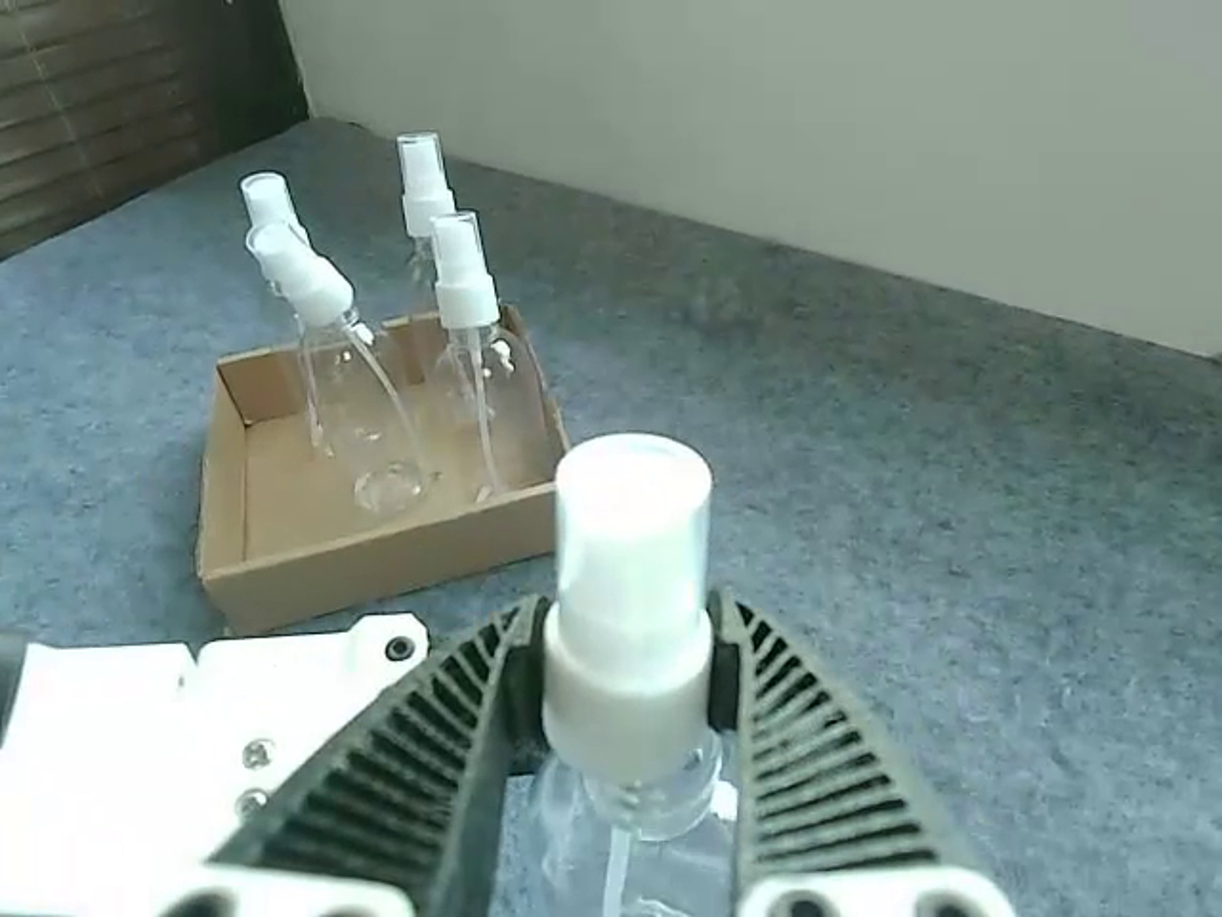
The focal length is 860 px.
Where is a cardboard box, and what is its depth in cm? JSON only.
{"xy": [291, 553], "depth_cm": 34.1}
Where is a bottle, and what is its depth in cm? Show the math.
Position in the image: (634, 797)
Edges: (545, 675), (707, 675)
Apparent size = 707 - 545 = 162 px
Actual size: about 2.2 cm
Distance from the camera = focal length * actual size / apparent size = 860 * 2.2 / 162 = 11.7 cm
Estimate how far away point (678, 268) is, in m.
0.538
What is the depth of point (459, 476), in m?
0.417
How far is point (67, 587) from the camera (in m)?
0.383
